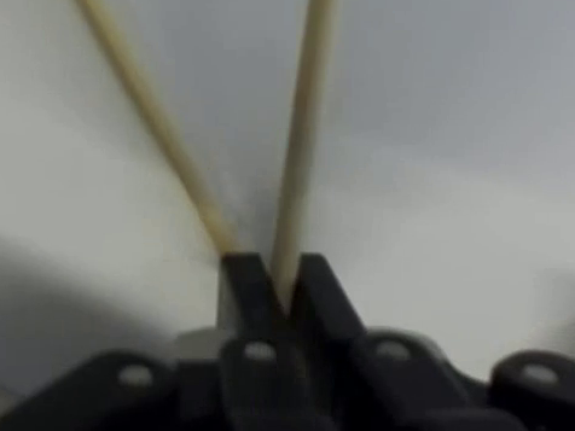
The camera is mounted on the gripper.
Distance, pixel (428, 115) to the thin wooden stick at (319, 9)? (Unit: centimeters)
3.2cm.
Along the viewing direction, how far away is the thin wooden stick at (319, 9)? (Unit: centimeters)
17.6cm.
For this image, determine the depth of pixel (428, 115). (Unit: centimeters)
18.9cm.
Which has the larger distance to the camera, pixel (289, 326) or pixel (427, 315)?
Pixel (427, 315).
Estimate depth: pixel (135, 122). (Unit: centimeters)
18.1cm.
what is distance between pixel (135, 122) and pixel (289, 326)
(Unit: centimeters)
6.1cm.
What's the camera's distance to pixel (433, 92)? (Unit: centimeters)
18.7cm.
